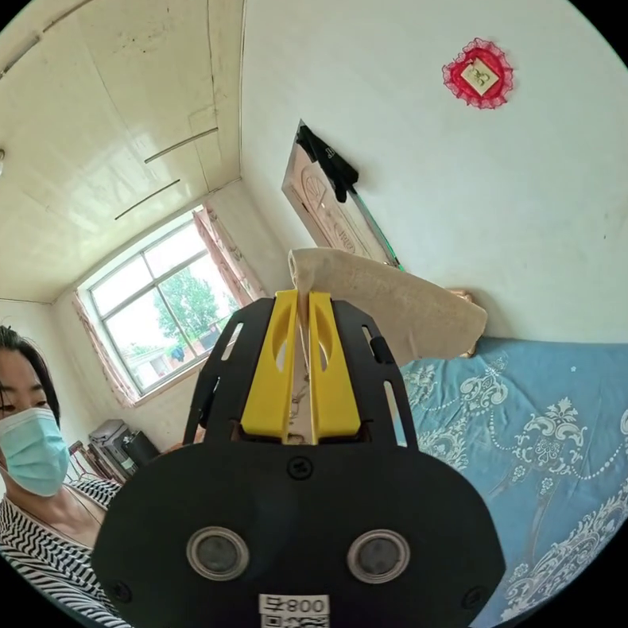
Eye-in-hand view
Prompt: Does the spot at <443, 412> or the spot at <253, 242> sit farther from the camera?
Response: spot at <253, 242>

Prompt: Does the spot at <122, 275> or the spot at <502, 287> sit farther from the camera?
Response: spot at <122, 275>

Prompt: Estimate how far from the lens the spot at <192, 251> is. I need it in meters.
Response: 3.25

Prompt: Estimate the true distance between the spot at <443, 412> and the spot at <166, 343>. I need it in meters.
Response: 3.72

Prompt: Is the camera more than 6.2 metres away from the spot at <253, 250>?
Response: no

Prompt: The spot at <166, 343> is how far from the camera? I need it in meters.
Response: 3.13

